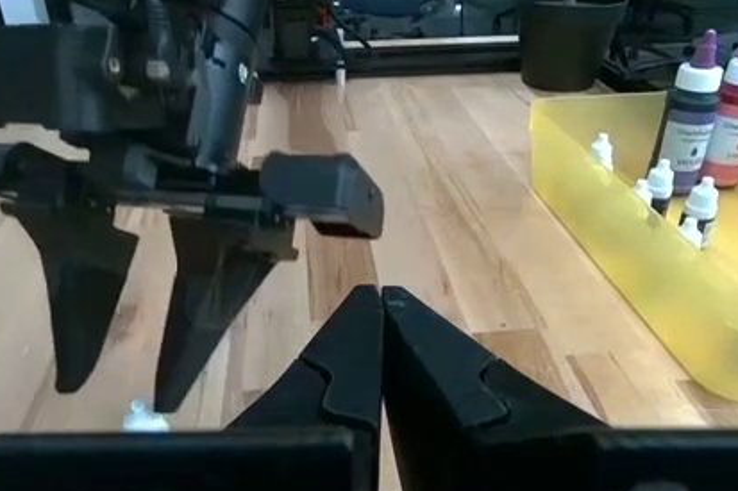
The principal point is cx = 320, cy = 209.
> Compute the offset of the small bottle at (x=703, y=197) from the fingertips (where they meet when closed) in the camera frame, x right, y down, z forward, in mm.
229, -27, 257
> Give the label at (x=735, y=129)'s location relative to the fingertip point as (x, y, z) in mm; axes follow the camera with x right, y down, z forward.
293, -79, 318
